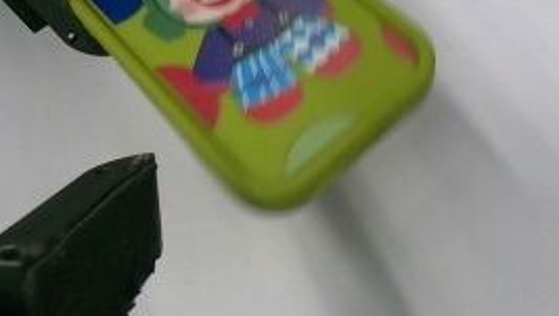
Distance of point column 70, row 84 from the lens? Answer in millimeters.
250 mm

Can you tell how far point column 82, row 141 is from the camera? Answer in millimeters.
233 mm

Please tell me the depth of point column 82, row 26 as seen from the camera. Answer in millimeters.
146 mm

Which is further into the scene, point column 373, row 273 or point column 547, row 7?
point column 547, row 7

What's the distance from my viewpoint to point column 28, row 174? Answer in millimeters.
231 mm

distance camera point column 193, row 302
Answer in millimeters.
189 mm

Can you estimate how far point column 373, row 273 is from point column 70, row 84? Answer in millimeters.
184 mm

